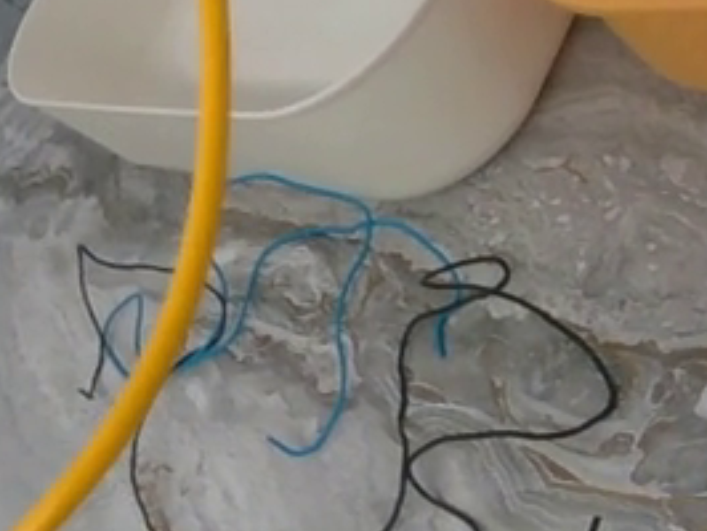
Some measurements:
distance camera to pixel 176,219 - 18 in
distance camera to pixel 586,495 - 12 in
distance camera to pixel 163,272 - 18 in
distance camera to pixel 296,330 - 15 in
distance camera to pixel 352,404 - 14 in
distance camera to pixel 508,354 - 13 in
